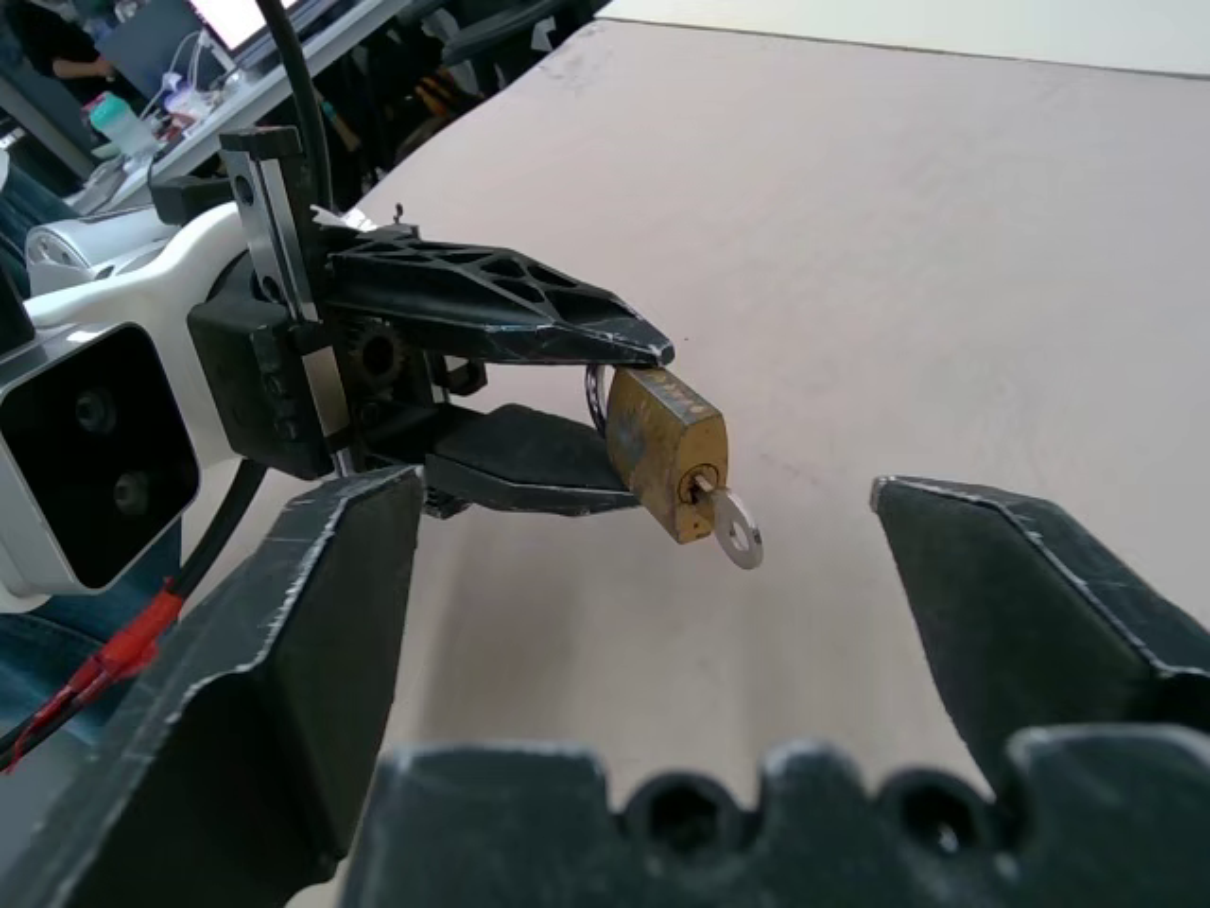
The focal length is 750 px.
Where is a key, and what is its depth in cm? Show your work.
Pixel: (728, 523)
Opposite edges: (704, 475), (757, 567)
Size in pixels = sqrt((757 - 704)**2 + (567 - 475)**2) = 106 px
Physical size ~ 1.8 cm
Depth = focal length * physical size / size in pixels = 750 * 1.8 / 106 = 12.7 cm
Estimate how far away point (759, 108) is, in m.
0.33
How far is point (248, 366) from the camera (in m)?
0.15
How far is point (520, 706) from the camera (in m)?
0.18
